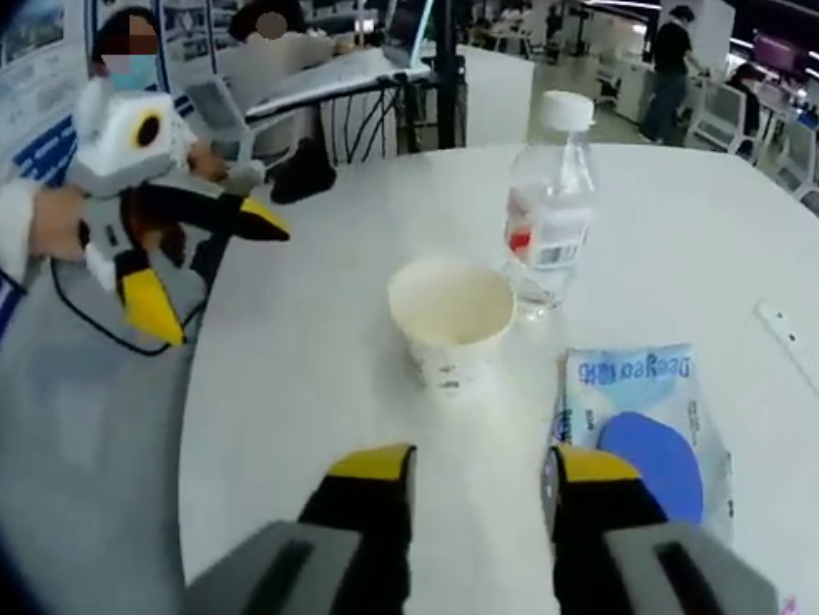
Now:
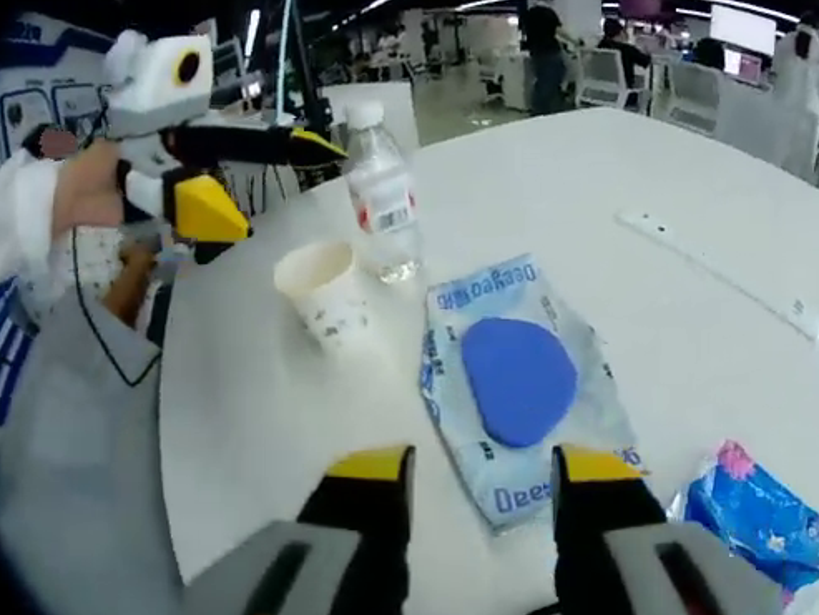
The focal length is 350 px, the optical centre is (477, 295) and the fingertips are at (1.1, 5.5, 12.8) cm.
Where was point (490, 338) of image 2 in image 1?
[631, 438]
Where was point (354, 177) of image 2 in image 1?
[529, 187]
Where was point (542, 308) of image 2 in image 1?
[687, 414]
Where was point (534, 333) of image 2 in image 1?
[674, 444]
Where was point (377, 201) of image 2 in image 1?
[549, 230]
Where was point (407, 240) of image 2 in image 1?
[560, 281]
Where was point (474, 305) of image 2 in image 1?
[618, 386]
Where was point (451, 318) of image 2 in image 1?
[591, 397]
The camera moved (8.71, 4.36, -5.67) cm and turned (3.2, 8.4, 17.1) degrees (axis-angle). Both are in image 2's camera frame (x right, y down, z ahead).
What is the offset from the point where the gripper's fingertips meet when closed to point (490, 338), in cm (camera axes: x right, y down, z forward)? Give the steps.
Match in image 1: (631, 438)
Lens distortion: too large to triangulate
Estimated depth ≈ 26.6 cm
Right of the camera = (x - centre x) × depth / focal length = (490 - 477) × 26.6 / 350 = 1.0 cm
Down from the camera = (y - centre y) × depth / focal length = (338 - 295) × 26.6 / 350 = 3.3 cm
Offset = (right, down, depth) - fingertips = (1.0, 3.3, 26.6) - (1.1, 5.5, 12.8) = (-0.1, -2.2, 13.8) cm
Would the fingertips close on that exact spot? no
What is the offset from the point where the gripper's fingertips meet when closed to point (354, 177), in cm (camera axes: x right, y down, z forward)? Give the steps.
Match in image 1: (529, 187)
Lens distortion: too large to triangulate
Estimated depth ≈ 27.2 cm
Right of the camera ≈ -10.5 cm
Down from the camera ≈ -10.1 cm
Offset = (right, down, depth) - fingertips = (-10.5, -10.1, 27.2) - (1.1, 5.5, 12.8) = (-11.6, -15.6, 14.4) cm
Would the fingertips close on that exact spot? no
